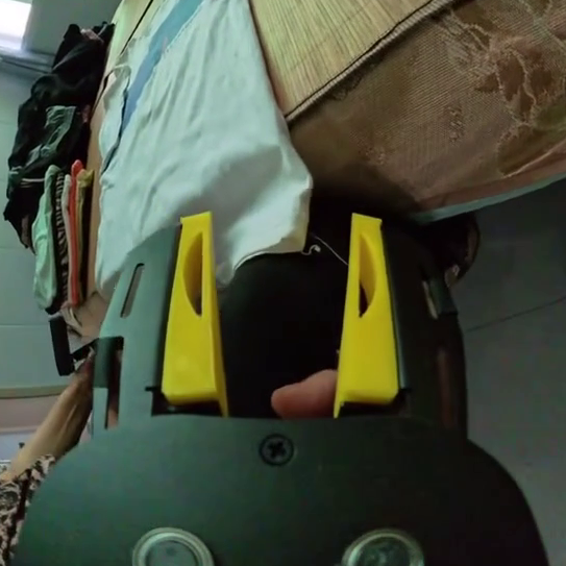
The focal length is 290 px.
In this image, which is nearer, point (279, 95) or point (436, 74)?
point (436, 74)

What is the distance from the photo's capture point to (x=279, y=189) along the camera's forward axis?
19.2cm

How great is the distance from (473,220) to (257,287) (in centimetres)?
57.4

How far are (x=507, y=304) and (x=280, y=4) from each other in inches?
26.80

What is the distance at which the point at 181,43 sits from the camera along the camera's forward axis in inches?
12.97

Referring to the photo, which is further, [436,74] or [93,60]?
[93,60]

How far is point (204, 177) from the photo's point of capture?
25.7 centimetres

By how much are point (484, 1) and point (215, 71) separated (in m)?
0.26

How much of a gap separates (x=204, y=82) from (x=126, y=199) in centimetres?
26.5

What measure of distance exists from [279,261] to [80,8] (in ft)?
9.05

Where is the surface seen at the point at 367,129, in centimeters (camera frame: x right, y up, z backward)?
(5.8, 10.1, -17.2)

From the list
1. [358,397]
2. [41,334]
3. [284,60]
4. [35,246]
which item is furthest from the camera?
[41,334]

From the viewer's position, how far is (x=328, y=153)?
0.641ft

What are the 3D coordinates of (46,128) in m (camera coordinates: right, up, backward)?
(-0.990, 0.580, -0.843)

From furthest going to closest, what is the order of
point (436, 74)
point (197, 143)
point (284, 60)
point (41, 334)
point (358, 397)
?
point (41, 334), point (197, 143), point (284, 60), point (436, 74), point (358, 397)

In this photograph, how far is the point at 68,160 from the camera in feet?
2.80

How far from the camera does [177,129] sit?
1.004ft

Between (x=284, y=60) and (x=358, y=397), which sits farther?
(x=284, y=60)

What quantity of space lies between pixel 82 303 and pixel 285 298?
850mm

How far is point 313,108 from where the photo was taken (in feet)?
0.57

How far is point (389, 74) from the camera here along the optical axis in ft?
0.45

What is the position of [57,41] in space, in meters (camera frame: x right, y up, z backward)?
(-1.968, 1.921, -1.429)

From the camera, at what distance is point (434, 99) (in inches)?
5.58
